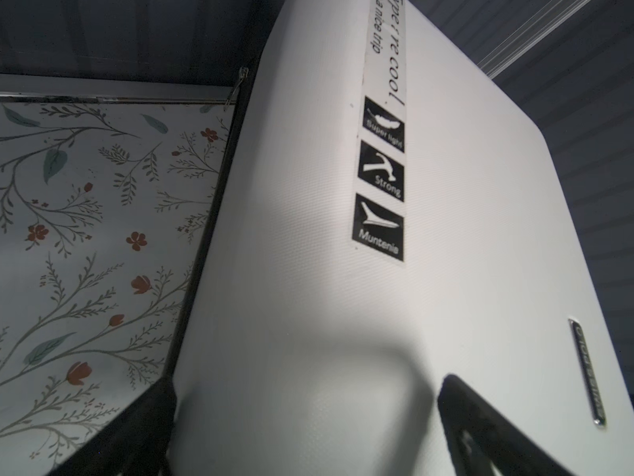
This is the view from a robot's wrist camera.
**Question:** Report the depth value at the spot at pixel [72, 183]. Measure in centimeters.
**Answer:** Estimated at 23.5 centimeters.

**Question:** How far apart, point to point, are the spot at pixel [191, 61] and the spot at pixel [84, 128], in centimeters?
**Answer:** I'd say 14.5 centimeters.

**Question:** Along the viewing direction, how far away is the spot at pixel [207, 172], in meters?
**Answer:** About 0.306 meters from the camera.

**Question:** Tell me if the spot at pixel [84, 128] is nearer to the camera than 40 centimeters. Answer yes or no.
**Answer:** Yes

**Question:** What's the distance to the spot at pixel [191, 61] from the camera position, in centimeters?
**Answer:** 32.4 centimeters, roughly.

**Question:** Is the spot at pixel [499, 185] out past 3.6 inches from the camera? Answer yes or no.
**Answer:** Yes

